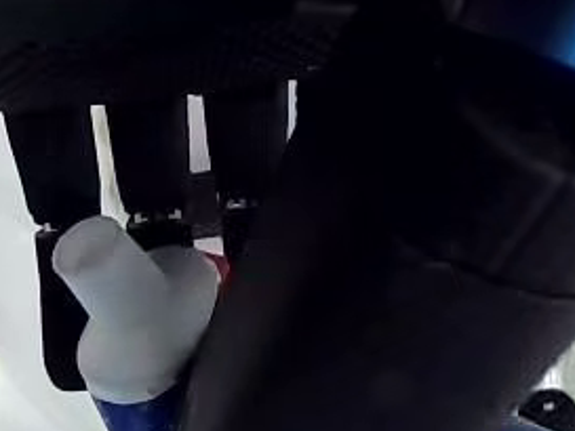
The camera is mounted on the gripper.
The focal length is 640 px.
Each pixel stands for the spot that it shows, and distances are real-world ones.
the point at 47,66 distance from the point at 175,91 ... 0.7 inches
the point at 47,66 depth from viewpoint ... 2.9 inches
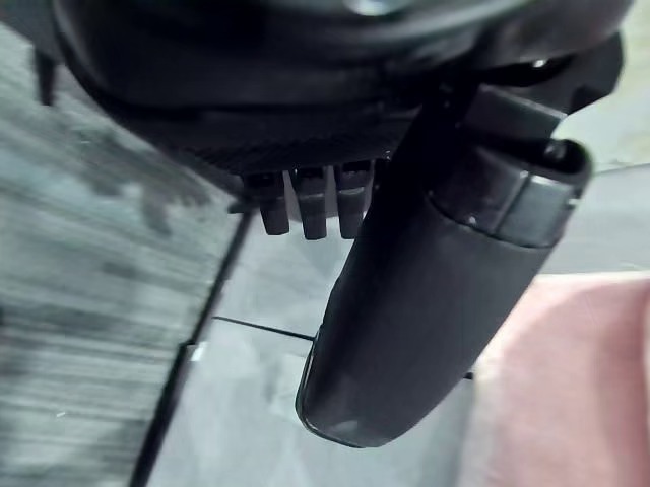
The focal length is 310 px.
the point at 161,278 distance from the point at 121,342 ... 5.6 inches
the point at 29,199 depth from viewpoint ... 20.3 inches
